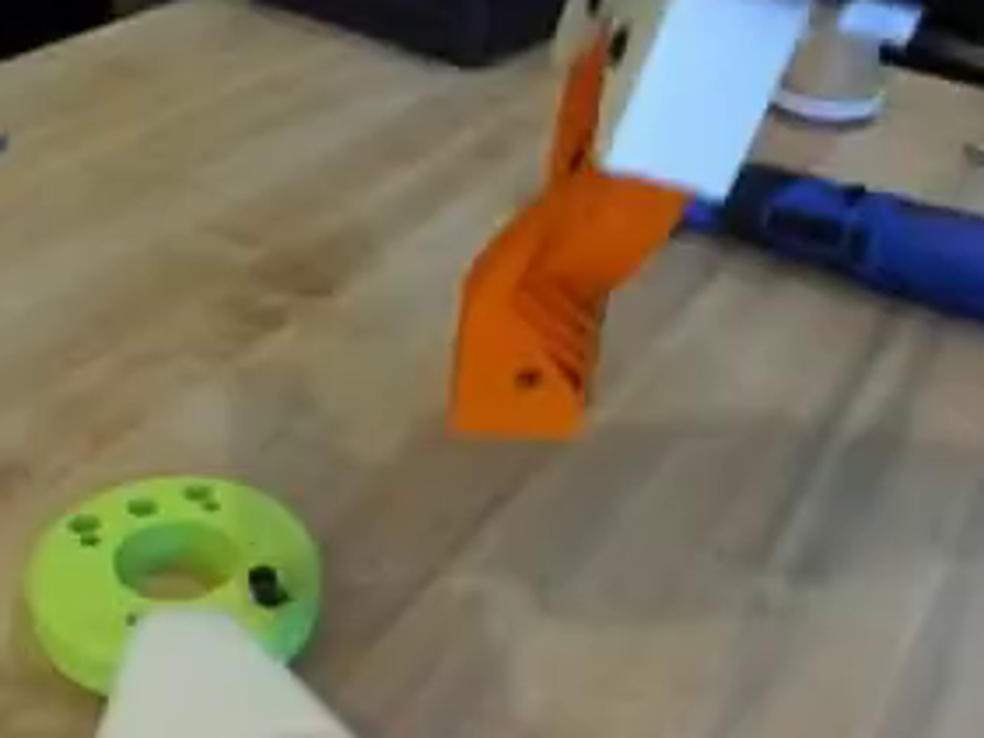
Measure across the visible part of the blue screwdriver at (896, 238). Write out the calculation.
True span ≈ 4.7 cm
Edges: (882, 296), (907, 198)
Span in the image = √((907 - 882)² + (296 - 198)²) = 101 px
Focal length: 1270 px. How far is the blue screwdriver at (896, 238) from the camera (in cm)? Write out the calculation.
Depth = focal length × true span / span in the image = 1270 × 4.7 / 101 = 59.1 cm
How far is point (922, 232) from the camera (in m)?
0.590
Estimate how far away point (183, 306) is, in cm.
55.3
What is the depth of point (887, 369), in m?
0.560
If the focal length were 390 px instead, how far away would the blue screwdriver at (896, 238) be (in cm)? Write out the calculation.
Depth = focal length × true span / span in the image = 390 × 4.7 / 101 = 18.1 cm
